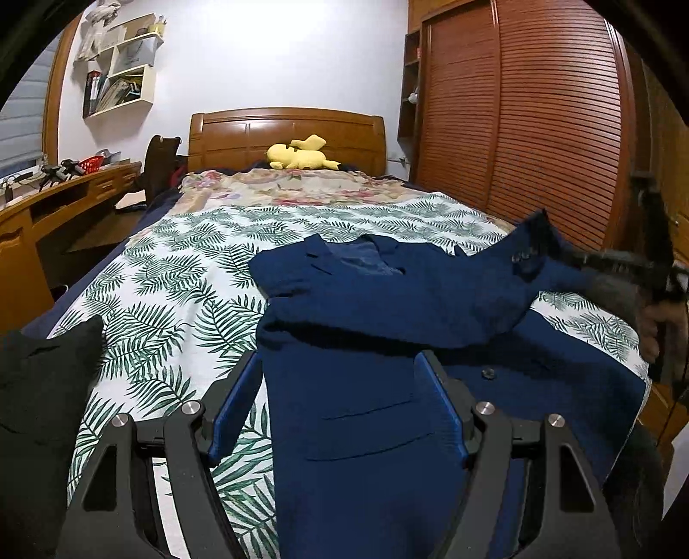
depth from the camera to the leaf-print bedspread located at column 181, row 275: around 43.4 centimetres
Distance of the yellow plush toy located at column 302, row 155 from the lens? around 149.5 centimetres
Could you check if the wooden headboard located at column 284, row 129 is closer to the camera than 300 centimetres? yes
